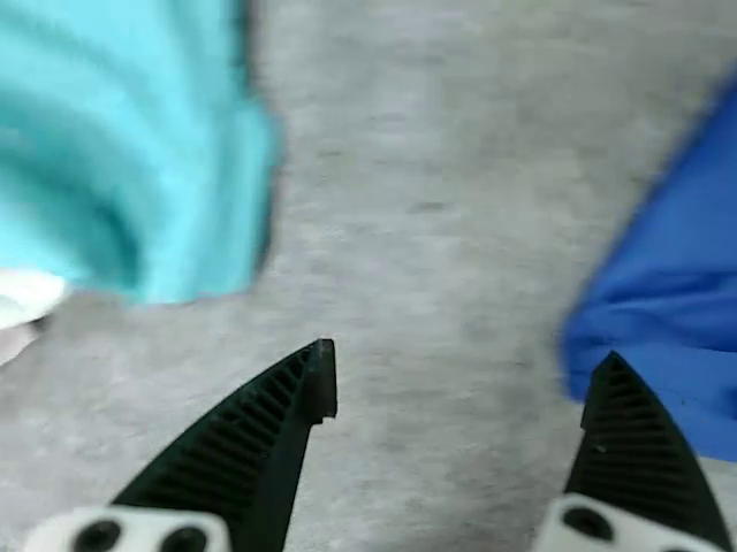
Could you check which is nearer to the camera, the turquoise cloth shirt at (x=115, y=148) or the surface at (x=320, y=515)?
the turquoise cloth shirt at (x=115, y=148)
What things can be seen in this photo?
A turquoise cloth, a blue item that looks like fabric, part of something white at the left edge, and two black gripper fingers over a grey surface.
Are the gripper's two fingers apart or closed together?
Apart
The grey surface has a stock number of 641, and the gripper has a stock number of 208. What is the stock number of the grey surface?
641
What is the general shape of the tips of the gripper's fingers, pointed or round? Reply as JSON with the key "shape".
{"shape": "pointed"}
